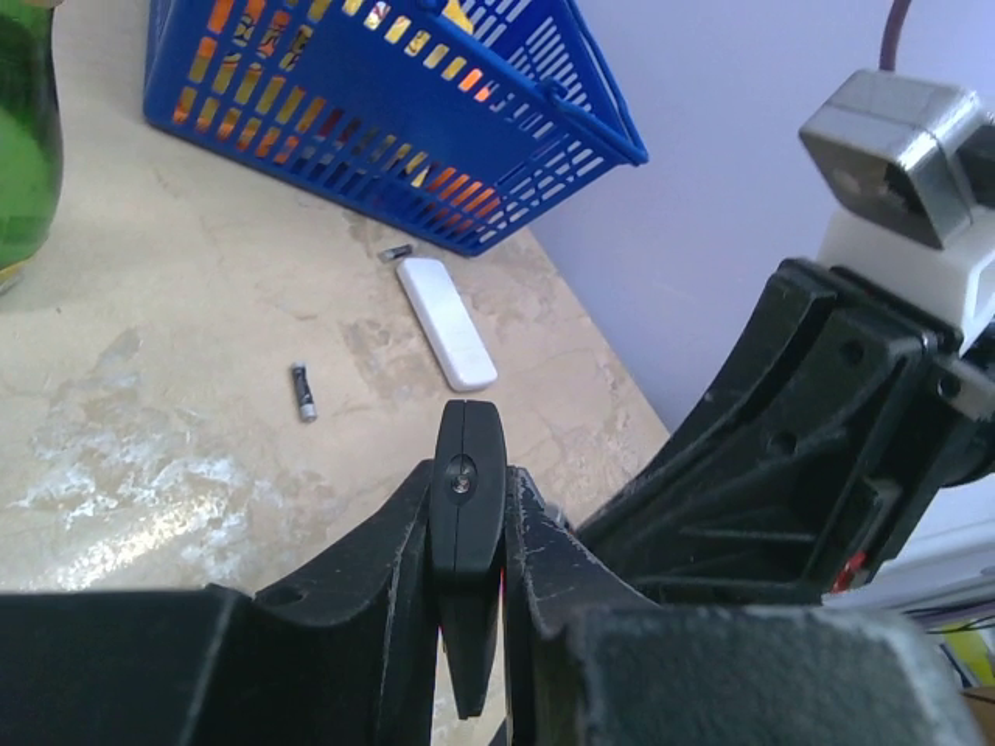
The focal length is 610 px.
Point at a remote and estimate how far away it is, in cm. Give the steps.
Pixel: (457, 345)
Edge pixels: (415, 259), (478, 388)
Apparent span = sqrt((478 - 415)**2 + (388 - 259)**2) = 144 px
True span ~ 13.4 cm
Distance from the camera = focal length * true span / apparent span = 610 * 13.4 / 144 = 56.8 cm
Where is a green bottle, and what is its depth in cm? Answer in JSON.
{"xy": [28, 104], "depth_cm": 23.6}
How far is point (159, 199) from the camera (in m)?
0.413
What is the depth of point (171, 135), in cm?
44.6
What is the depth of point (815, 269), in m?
0.198
